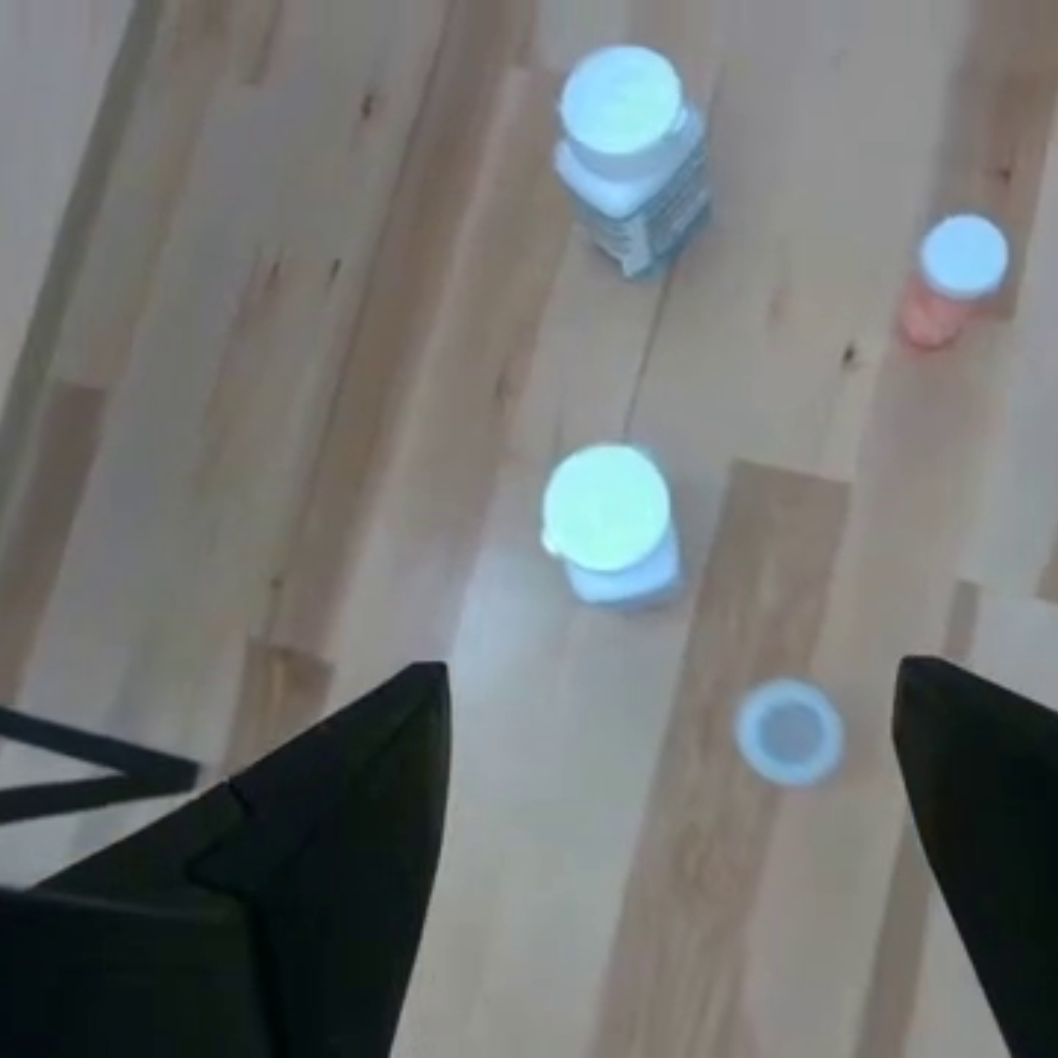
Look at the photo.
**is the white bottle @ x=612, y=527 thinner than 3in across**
yes

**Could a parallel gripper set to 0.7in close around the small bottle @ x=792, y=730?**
no

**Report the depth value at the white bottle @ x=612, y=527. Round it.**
~11in

